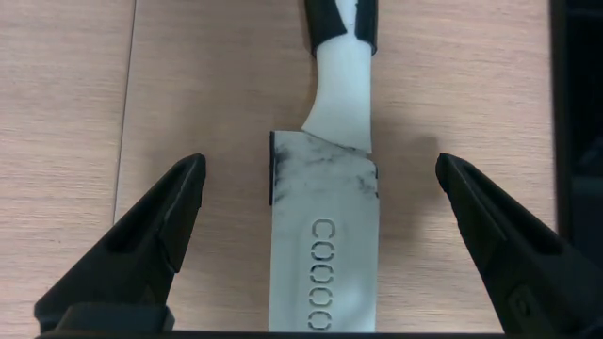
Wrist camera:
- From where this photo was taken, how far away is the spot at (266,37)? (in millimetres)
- 156 mm
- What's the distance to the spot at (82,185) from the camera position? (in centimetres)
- 14.0 cm
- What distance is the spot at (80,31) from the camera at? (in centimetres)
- 15.1 cm
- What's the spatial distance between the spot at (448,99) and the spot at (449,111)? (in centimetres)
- 0.7 cm
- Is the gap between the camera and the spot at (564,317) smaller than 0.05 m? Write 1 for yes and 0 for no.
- 0
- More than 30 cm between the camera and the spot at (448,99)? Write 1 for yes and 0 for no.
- 0
